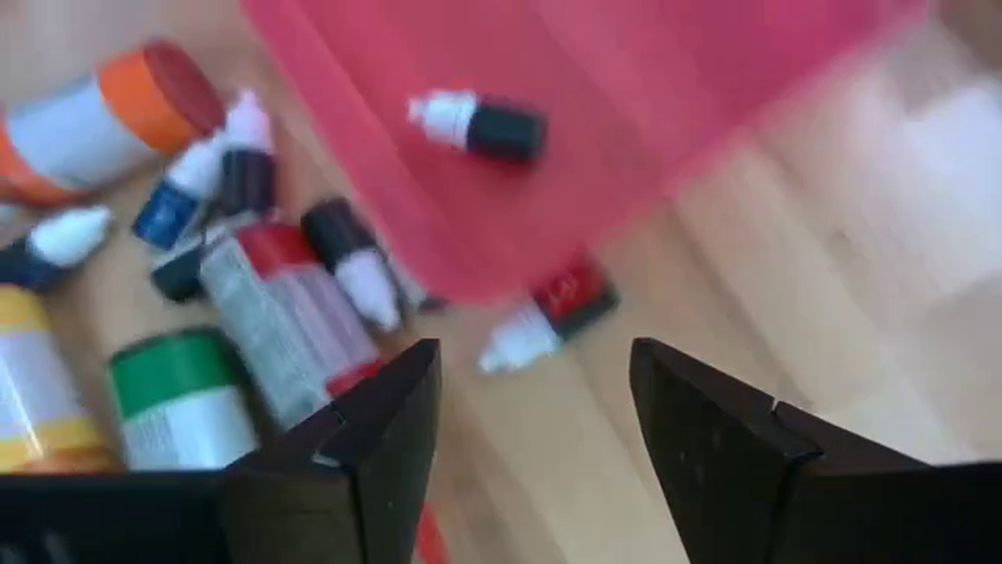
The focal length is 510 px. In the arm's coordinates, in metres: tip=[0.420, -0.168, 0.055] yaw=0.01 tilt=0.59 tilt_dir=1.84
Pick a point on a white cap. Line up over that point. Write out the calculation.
White cap: pixel (68, 235)
Going straight down, the gripper lands at: (562, 376)
Error right in the image ≈ -0.181 m
Error up in the image ≈ 0.051 m
Image right, in the arm's axes = (cos(yaw), sin(yaw)) = (cos(0.01), sin(0.01)) = (1.000, 0.010)
Image up, in the arm's axes = (-sin(yaw), cos(yaw)) = (-0.010, 1.000)
Move = error right * image right + error up * image up = -0.181 * (1.000, 0.010) + 0.051 * (-0.010, 1.000) = (-0.182, 0.049) m
New position = tip + move = (0.420, -0.168) + (-0.182, 0.049) = (0.238, -0.119) m
Distance to move = sqrt((-0.182)^2 + 0.049^2) = 0.188 m
Already lined up (within 0.02 m)? 0.188 >= 0.02, so no
